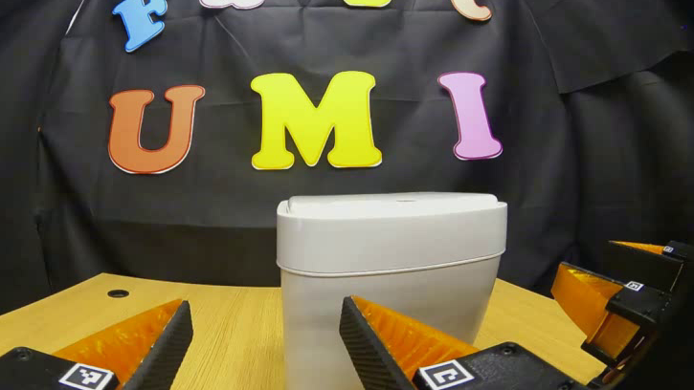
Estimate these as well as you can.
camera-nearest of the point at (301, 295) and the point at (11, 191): the point at (301, 295)
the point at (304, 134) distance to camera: 75 centimetres
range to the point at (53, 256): 57 centimetres
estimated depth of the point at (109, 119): 66 centimetres
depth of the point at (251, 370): 33 centimetres
